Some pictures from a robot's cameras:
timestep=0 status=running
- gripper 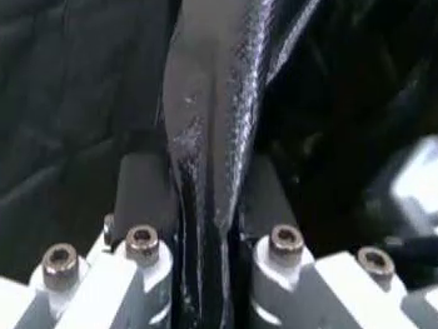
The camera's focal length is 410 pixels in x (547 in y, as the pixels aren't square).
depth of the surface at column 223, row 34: 4.3 in.
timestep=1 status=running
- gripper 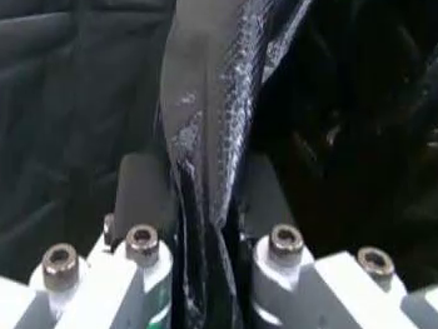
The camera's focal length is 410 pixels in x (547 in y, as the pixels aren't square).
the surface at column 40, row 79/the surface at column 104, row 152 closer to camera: The surface at column 40, row 79.
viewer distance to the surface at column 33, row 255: 12.8 in.
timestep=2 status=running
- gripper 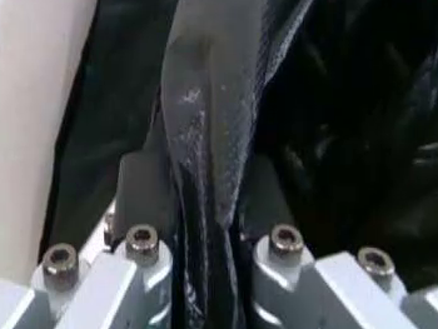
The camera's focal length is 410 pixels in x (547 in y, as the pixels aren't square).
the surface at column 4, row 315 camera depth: 2.7 in.
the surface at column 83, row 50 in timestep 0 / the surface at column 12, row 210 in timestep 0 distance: 4.6 in.
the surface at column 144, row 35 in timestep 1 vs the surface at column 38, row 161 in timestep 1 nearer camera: The surface at column 38, row 161 in timestep 1.
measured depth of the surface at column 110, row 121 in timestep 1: 14.6 in.
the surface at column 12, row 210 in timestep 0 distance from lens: 11.9 in.
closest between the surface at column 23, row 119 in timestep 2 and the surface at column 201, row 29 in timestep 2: The surface at column 201, row 29 in timestep 2.
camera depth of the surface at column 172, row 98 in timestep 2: 4.3 in.
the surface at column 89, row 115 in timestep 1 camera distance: 13.7 in.
